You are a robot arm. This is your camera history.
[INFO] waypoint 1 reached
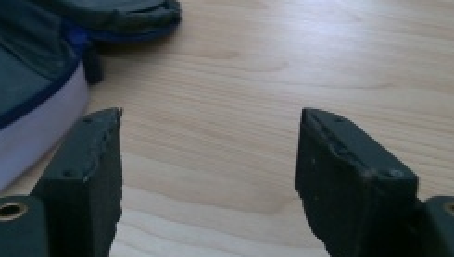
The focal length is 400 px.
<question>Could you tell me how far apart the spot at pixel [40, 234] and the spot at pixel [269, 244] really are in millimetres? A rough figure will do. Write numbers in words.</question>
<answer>One hundred forty-nine millimetres</answer>
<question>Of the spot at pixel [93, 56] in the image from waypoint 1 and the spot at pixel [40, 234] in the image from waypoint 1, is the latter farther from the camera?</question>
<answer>No</answer>
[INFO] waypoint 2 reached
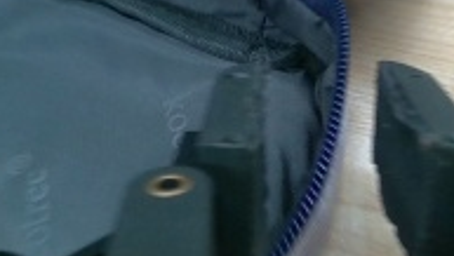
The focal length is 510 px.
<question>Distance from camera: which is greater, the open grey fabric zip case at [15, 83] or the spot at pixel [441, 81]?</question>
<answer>The open grey fabric zip case at [15, 83]</answer>
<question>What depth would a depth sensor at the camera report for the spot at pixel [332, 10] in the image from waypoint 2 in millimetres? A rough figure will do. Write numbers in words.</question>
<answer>Ninety-six millimetres</answer>
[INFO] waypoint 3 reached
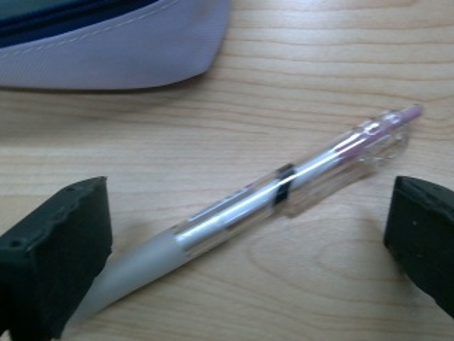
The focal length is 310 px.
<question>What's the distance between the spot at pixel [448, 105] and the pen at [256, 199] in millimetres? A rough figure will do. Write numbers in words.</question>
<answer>Eighty-six millimetres</answer>
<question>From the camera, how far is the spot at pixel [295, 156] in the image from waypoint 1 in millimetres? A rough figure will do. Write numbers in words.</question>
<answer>Two hundred twenty-eight millimetres</answer>
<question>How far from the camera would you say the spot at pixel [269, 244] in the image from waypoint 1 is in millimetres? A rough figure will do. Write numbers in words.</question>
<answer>One hundred ninety-six millimetres</answer>
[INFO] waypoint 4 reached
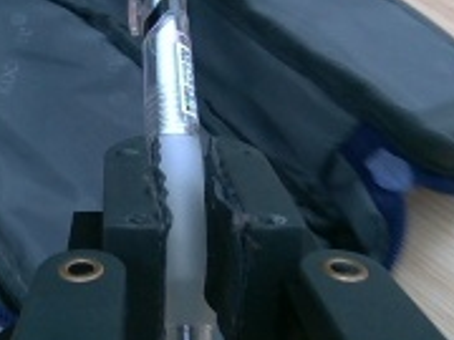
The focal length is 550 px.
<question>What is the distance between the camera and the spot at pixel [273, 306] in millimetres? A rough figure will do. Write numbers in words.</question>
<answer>Seventy-nine millimetres</answer>
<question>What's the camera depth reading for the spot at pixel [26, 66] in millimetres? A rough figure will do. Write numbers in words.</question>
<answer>Two hundred five millimetres</answer>
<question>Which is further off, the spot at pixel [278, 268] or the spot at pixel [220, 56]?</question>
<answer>The spot at pixel [220, 56]</answer>
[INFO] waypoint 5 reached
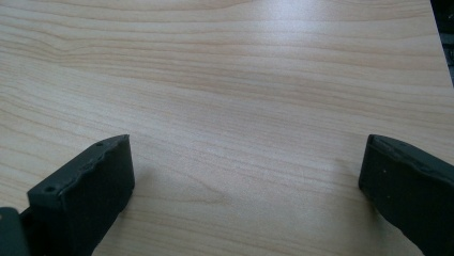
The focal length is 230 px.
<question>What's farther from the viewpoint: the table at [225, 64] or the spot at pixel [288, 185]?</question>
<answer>The table at [225, 64]</answer>
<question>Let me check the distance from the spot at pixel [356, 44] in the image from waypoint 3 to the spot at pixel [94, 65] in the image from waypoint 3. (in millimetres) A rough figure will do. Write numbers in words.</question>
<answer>One hundred seven millimetres</answer>
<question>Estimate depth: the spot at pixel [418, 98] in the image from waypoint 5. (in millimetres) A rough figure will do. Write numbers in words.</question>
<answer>One hundred sixteen millimetres</answer>
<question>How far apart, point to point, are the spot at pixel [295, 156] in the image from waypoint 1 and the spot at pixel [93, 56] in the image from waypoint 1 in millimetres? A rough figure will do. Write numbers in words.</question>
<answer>One hundred thirty millimetres</answer>
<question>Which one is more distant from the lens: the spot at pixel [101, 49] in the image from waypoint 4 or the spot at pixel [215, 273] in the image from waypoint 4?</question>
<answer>The spot at pixel [101, 49] in the image from waypoint 4</answer>
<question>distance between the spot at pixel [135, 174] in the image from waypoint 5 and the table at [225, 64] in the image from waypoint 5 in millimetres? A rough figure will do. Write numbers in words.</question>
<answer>Seventy-two millimetres</answer>
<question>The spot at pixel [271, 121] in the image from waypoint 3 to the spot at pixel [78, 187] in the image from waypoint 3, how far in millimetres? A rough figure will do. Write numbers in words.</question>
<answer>Seventy-two millimetres</answer>
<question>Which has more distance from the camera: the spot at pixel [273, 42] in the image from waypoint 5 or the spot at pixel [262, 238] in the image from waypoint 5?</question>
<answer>The spot at pixel [273, 42] in the image from waypoint 5</answer>
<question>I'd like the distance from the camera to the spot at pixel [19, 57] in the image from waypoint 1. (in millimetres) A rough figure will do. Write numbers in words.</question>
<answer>Two hundred forty millimetres</answer>
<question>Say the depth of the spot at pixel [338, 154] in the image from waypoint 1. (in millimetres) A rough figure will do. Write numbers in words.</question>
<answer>Eighty-three millimetres</answer>
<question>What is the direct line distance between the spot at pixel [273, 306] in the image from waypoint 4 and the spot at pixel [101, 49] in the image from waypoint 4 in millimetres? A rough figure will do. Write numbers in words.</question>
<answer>One hundred sixty-two millimetres</answer>
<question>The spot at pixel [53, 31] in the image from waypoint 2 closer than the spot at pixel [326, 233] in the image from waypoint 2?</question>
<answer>No</answer>
